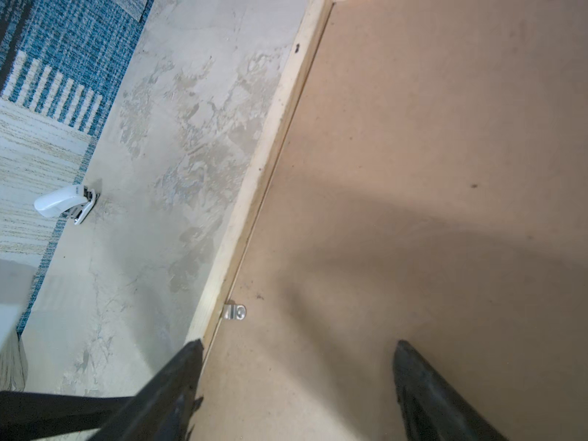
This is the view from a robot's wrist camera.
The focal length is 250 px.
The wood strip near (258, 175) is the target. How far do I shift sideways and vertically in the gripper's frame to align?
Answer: left 24 mm and up 36 mm
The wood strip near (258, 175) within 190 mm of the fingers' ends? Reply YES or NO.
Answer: YES
